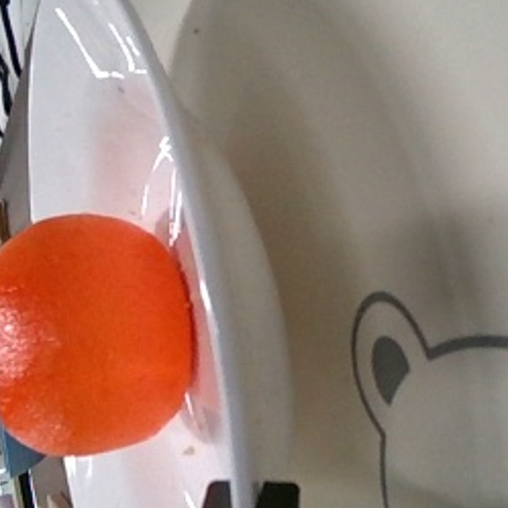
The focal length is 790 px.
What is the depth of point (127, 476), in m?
0.272
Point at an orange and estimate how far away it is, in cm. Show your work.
Position in the image: (88, 333)
Endpoints: (74, 214), (102, 449)
Span in pixels = √((102 − 74)² + (449 − 214)²) = 237 px
True span ≈ 6.6 cm
Depth = focal length × true span / span in pixels = 790 × 6.6 / 237 = 22.0 cm
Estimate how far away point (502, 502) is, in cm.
14.7
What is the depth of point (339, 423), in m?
0.206
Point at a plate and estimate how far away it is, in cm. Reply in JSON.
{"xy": [115, 149], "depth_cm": 25.0}
